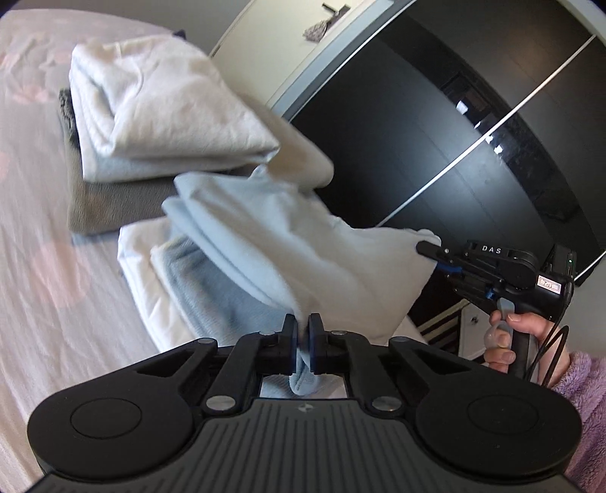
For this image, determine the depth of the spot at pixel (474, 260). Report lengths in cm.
26.9 cm

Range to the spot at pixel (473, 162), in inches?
46.2 in

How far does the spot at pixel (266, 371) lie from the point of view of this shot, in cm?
9.3 cm

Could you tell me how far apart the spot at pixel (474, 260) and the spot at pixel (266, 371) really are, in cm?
26.8 cm

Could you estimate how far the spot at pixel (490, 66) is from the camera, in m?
0.975 m

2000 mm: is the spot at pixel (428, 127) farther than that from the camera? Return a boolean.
false

